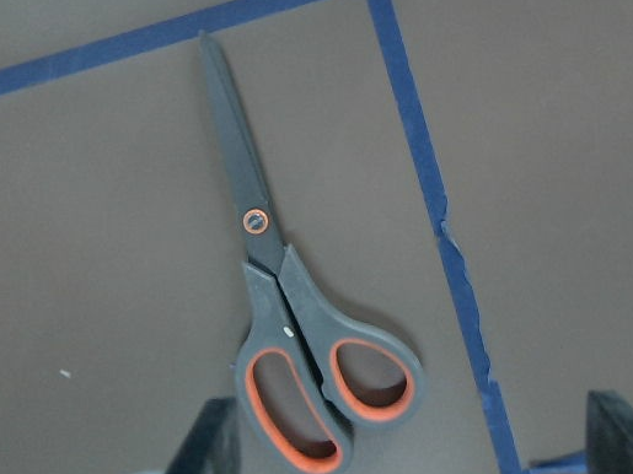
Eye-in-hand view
How far ahead of your fingertips is the scissors, counting only the way the gripper faces? Report lengths in centimeters. 9.2 cm
For the next grasp on the scissors, shift left or shift right? left
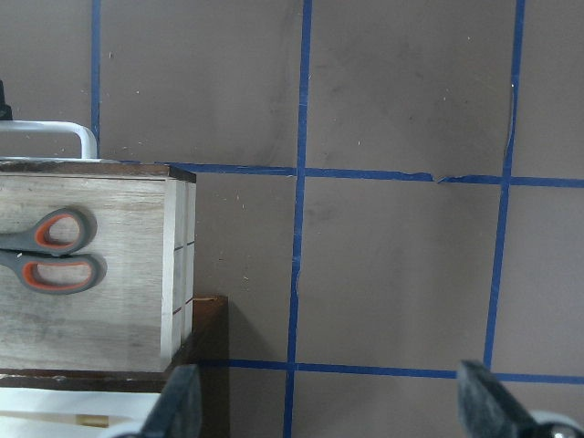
How far ahead of your fingertips is the white handle, counting only the way the gripper faces? Report lengths in centimeters. 20.2 cm
For the next grasp on the white handle, shift left or shift right? left
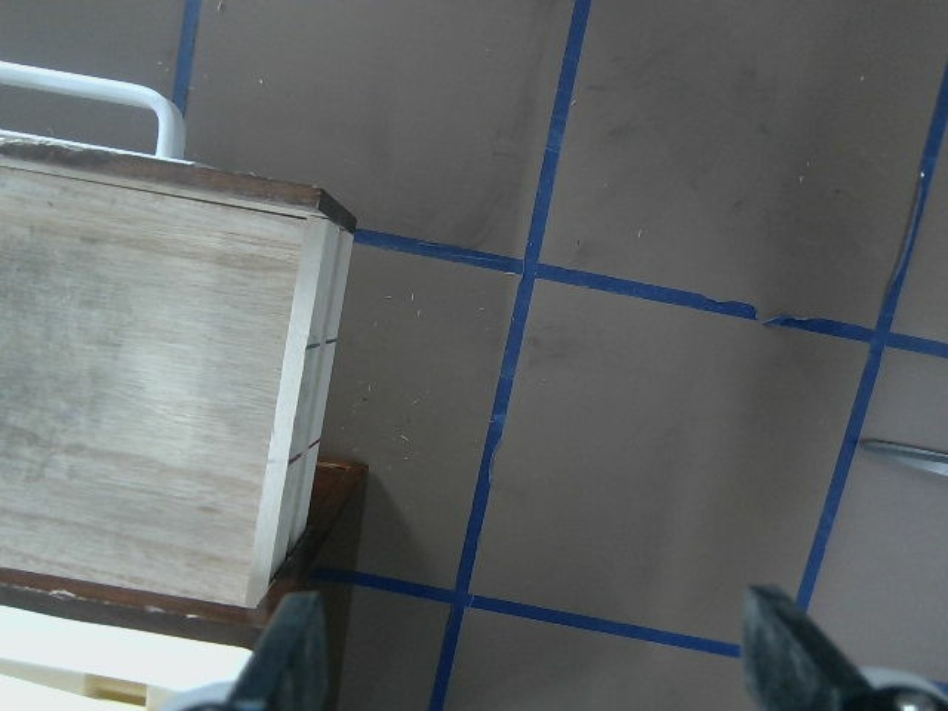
How far ahead of your fingertips is the white handle, counting only the way the gripper faces? Report lengths in centimeters. 17.4 cm
For the next grasp on the white handle, shift left or shift right? left
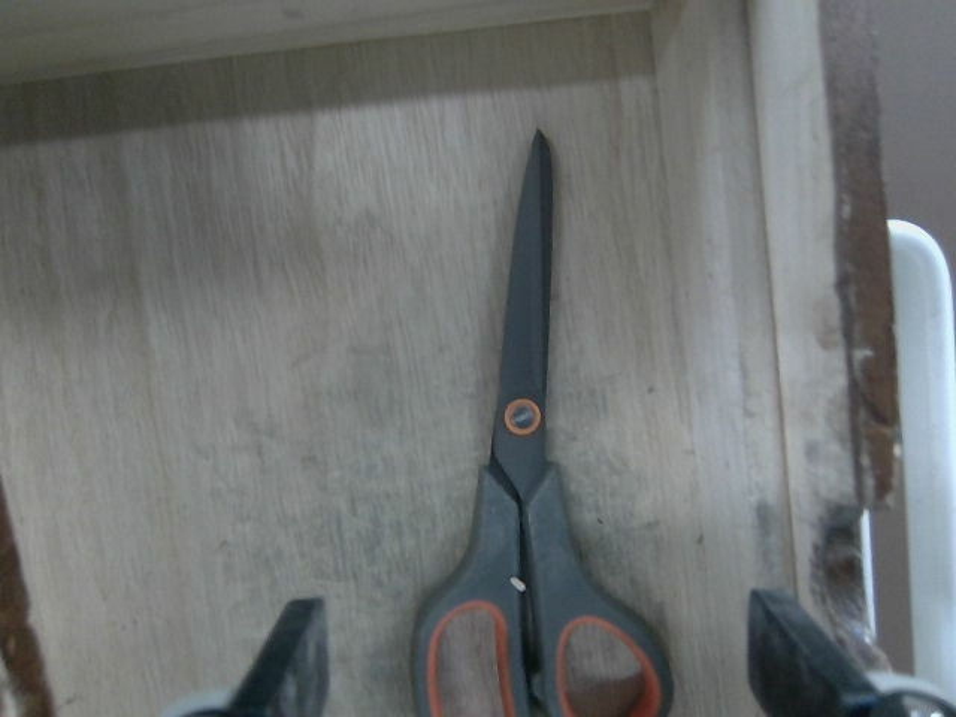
How far ahead of your fingertips is the scissors, counting only the way the gripper faces? Report lengths in centimeters. 3.8 cm
